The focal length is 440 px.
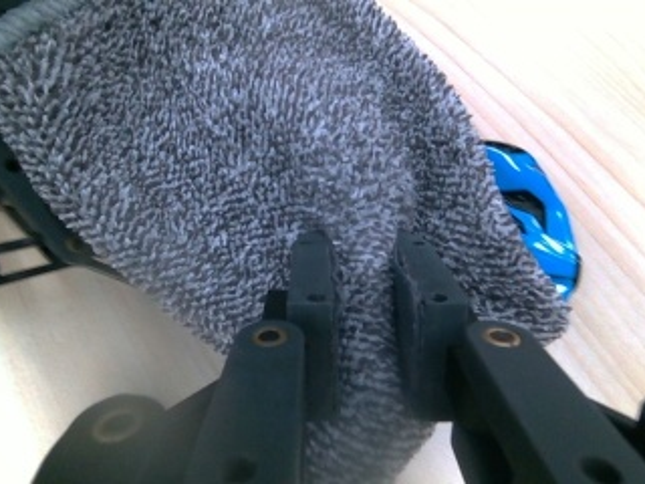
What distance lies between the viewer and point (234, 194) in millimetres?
102

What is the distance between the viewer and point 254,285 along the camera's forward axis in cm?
9.6

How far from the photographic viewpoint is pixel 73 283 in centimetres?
15.4

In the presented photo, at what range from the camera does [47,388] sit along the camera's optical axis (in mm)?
142

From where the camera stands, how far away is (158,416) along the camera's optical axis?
57 millimetres

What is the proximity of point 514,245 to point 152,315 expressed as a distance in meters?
0.117

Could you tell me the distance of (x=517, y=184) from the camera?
143 millimetres

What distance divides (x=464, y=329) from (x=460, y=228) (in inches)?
1.73

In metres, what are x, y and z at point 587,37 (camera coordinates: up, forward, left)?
(0.091, 0.195, -0.118)

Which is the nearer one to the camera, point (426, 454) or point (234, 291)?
point (234, 291)

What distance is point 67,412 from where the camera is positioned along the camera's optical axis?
13.9cm

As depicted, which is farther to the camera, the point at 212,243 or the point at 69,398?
the point at 69,398

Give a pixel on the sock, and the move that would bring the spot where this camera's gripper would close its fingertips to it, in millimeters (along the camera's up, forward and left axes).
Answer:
(226, 152), offset (28, -7, 31)

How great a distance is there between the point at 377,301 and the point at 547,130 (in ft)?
0.425

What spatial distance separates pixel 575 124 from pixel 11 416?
23.2 centimetres

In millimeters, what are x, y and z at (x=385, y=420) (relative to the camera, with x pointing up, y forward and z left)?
(-35, 85, -12)

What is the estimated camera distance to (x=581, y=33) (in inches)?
7.69

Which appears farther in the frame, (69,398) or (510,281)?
(69,398)
